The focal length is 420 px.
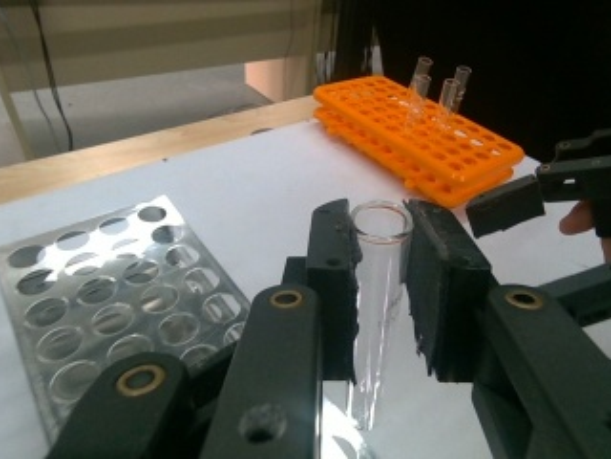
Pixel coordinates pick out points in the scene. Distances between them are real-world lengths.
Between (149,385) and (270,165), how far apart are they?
1.389 feet

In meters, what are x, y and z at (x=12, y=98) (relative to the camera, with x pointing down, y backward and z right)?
(-0.419, -1.389, -0.932)

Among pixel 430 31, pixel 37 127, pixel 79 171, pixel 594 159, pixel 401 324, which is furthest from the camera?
pixel 37 127

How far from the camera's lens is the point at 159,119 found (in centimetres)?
201.4

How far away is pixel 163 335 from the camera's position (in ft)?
0.676

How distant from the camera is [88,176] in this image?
18.26 inches

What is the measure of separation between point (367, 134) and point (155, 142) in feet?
0.865

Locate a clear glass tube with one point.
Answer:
(379, 287)

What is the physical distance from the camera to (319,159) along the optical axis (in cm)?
48.9

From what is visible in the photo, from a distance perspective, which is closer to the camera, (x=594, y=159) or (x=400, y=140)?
(x=594, y=159)

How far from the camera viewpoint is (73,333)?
20.6 cm

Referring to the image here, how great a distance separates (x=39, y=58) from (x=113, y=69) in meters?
0.208

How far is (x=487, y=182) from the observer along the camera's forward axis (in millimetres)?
435

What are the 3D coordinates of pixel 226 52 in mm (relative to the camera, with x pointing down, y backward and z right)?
(-680, -1617, -301)

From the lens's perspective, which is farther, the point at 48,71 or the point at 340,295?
the point at 48,71

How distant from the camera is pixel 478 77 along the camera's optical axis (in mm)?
1182

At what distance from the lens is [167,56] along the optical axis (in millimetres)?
1518

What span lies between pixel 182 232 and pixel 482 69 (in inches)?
46.19
